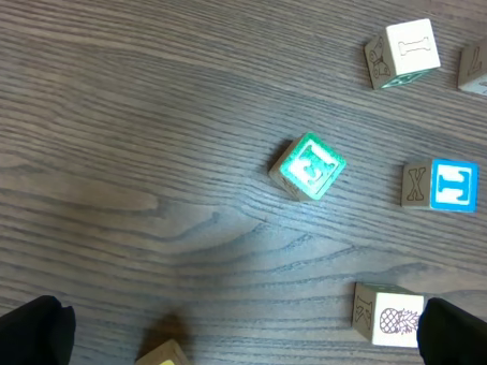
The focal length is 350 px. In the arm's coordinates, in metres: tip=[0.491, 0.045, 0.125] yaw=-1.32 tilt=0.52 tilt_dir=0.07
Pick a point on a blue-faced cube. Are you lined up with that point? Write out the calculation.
Blue-faced cube: pixel (439, 180)
Going straight down, the gripper lands at: (210, 258)
Gap right in the image ≈ 0.136 m
Gap up in the image ≈ 0.050 m
Image right, in the arm's axes = (cos(yaw), sin(yaw)) = (cos(-1.32), sin(-1.32)) = (0.248, -0.969)
Image up, in the arm's axes = (-sin(yaw), cos(yaw)) = (0.969, 0.248)
Move = gap right × image right + gap up × image up = 0.136 × (0.248, -0.969) + 0.050 × (0.969, 0.248) = (0.082, -0.119) m
Target = tip + move = (0.491, 0.045) + (0.082, -0.119) = (0.573, -0.074) m
Length of the move = √(0.082² + (-0.119)²) = 0.145 m
Lined up (within 0.02 m)? 0.145 ≥ 0.02, so no
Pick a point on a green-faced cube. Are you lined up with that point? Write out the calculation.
Green-faced cube: pixel (310, 165)
Going straight down, the gripper lands at: (210, 258)
Gap right in the image ≈ 0.056 m
Gap up in the image ≈ 0.057 m
Image right, in the arm's axes = (cos(yaw), sin(yaw)) = (cos(-1.32), sin(-1.32)) = (0.248, -0.969)
Image up, in the arm's axes = (-sin(yaw), cos(yaw)) = (0.969, 0.248)
Move = gap right × image right + gap up × image up = 0.056 × (0.248, -0.969) + 0.057 × (0.969, 0.248) = (0.069, -0.040) m
Target = tip + move = (0.491, 0.045) + (0.069, -0.040) = (0.560, 0.005) m
Length of the move = √(0.069² + (-0.040)²) = 0.080 m
Lined up (within 0.02 m)? 0.080 ≥ 0.02, so no
